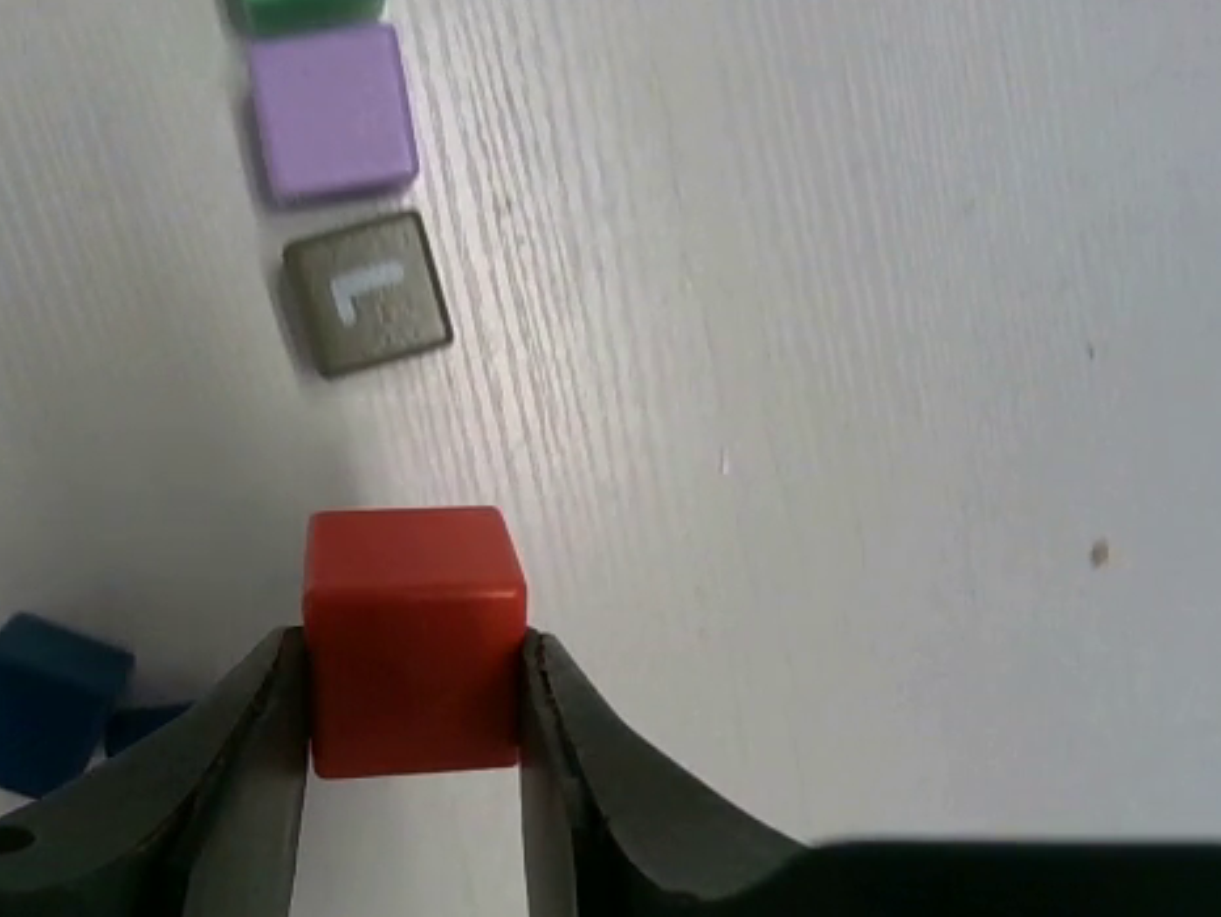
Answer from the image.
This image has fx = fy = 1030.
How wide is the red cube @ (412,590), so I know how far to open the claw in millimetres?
29
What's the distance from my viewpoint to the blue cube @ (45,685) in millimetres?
219
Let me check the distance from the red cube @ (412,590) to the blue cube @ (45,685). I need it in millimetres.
118
